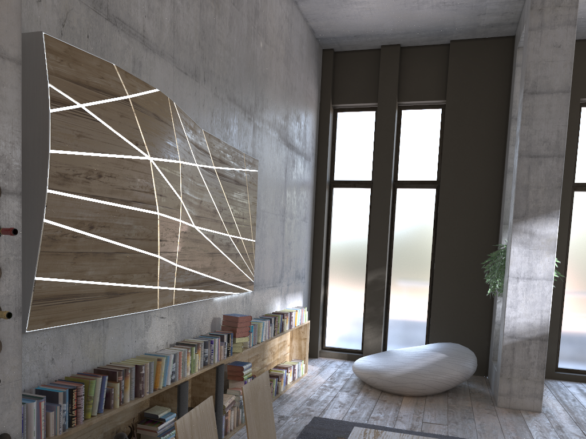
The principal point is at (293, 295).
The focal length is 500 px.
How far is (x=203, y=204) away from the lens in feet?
14.5

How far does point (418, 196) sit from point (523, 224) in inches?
98.0

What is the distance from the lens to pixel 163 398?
391 centimetres

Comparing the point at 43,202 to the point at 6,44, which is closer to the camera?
the point at 6,44

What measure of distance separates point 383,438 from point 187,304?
2.44 meters

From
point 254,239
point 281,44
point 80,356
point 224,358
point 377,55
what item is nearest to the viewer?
point 80,356

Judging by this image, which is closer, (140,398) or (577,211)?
(140,398)

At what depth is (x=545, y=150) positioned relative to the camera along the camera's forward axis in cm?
587

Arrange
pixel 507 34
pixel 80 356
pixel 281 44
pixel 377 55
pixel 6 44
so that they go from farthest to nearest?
pixel 377 55
pixel 507 34
pixel 281 44
pixel 80 356
pixel 6 44

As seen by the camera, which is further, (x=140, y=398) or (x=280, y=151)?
(x=280, y=151)

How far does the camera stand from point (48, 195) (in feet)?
8.40

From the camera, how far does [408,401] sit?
6288 mm

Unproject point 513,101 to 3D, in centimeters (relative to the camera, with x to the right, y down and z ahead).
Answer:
(306, -269, 697)

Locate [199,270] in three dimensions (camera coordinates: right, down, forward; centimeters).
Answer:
(-82, -22, 439)

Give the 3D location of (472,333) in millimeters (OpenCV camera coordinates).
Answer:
(2807, 603, 7851)

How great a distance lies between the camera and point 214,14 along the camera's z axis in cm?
457

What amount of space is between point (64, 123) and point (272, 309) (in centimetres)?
435

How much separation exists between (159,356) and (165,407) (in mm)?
553

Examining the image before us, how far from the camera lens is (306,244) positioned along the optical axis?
26.6ft

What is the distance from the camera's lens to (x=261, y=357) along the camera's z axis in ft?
21.0

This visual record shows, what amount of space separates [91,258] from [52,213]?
1.33 feet

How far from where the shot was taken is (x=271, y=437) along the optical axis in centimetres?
257

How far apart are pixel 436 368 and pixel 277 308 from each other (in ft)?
7.34
